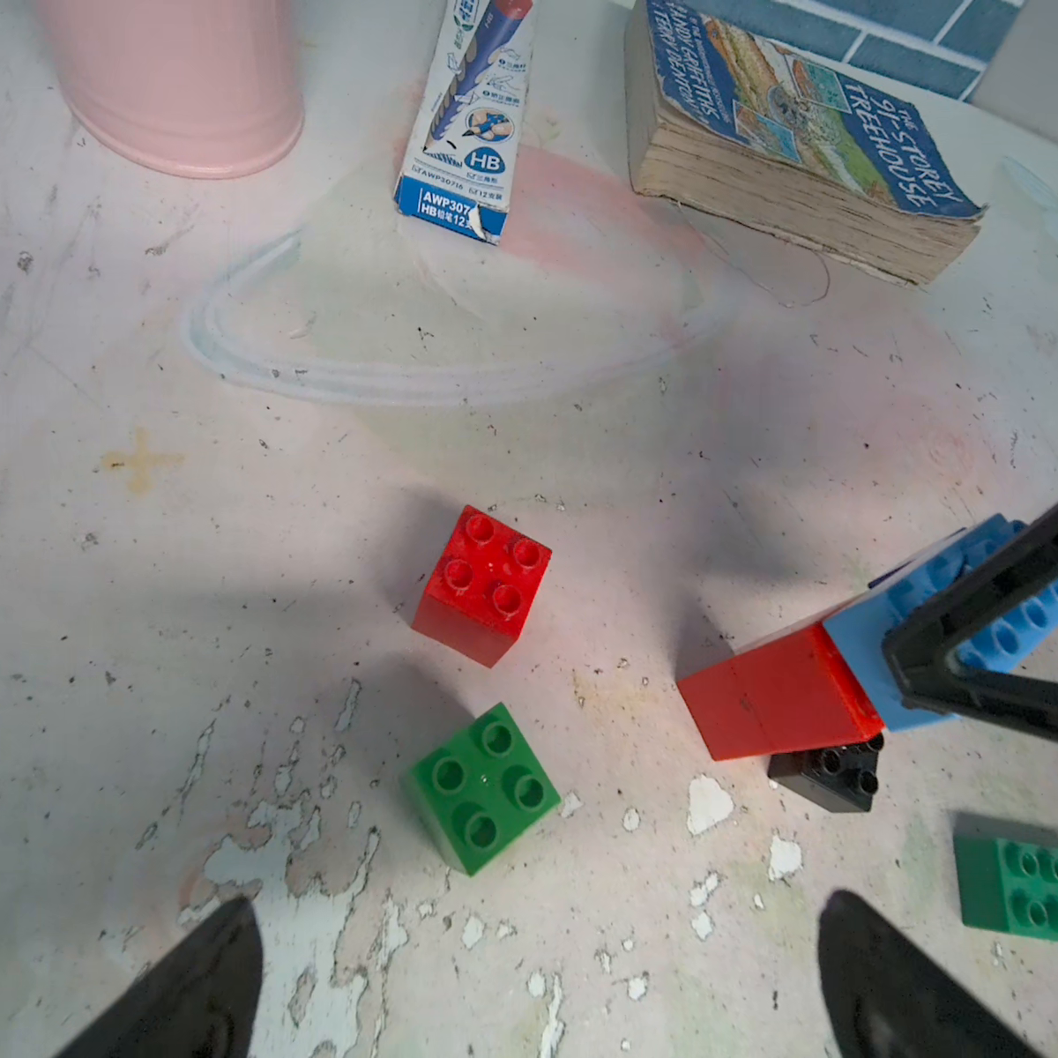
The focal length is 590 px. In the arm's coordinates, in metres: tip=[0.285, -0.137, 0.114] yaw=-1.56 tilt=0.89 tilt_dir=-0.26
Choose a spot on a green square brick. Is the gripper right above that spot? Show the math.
Green square brick: at (479, 784)
Where the gripper would land: (457, 870)
Offset right in the picture ≈ 0.004 m
Offset up in the picture ≈ 0.020 m
Picture right, in the arm's axes = (cos(yaw), sin(yaw)) = (cos(-1.56), sin(-1.56)) = (0.011, -1.000)
Picture up, in the arm's axes = (-sin(yaw), cos(yaw)) = (1.000, 0.011)
Move = offset right × picture right + offset up × picture up = 0.004 × (0.011, -1.000) + 0.020 × (1.000, 0.011) = (0.020, -0.004) m
Target = tip + move = (0.285, -0.137) + (0.020, -0.004) = (0.305, -0.141) m
Length of the move = √(0.020² + (-0.004)²) = 0.02040 m
Lined up (within 0.02 m)? 0.02040 ≥ 0.02, so no
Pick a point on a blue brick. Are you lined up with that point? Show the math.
Blue brick: at (878, 611)
Where the gripper would land: (457, 870)
Offset right in the picture ≈ 0.090 m
Offset up in the picture ≈ 0.055 m
Picture right, in the arm's axes = (cos(yaw), sin(yaw)) = (cos(-1.56), sin(-1.56)) = (0.011, -1.000)
Picture up, in the arm's axes = (-sin(yaw), cos(yaw)) = (1.000, 0.011)
Move = offset right × picture right + offset up × picture up = 0.090 × (0.011, -1.000) + 0.055 × (1.000, 0.011) = (0.056, -0.089) m
Target = tip + move = (0.285, -0.137) + (0.056, -0.089) = (0.341, -0.226) m
Length of the move = √(0.056² + (-0.089)²) = 0.105 m
Lined up (within 0.02 m)? 0.105 ≥ 0.02, so no
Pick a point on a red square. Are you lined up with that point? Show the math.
Red square: at (484, 582)
Where the gripper would land: (457, 870)
Offset right in the picture ≈ 0.004 m
Offset up in the picture ≈ 0.075 m
Picture right, in the arm's axes = (cos(yaw), sin(yaw)) = (cos(-1.56), sin(-1.56)) = (0.011, -1.000)
Picture up, in the arm's axes = (-sin(yaw), cos(yaw)) = (1.000, 0.011)
Move = offset right × picture right + offset up × picture up = 0.004 × (0.011, -1.000) + 0.075 × (1.000, 0.011) = (0.075, -0.003) m
Target = tip + move = (0.285, -0.137) + (0.075, -0.003) = (0.360, -0.140) m
Length of the move = √(0.075² + (-0.003)²) = 0.075 m
Lined up (within 0.02 m)? 0.075 ≥ 0.02, so no
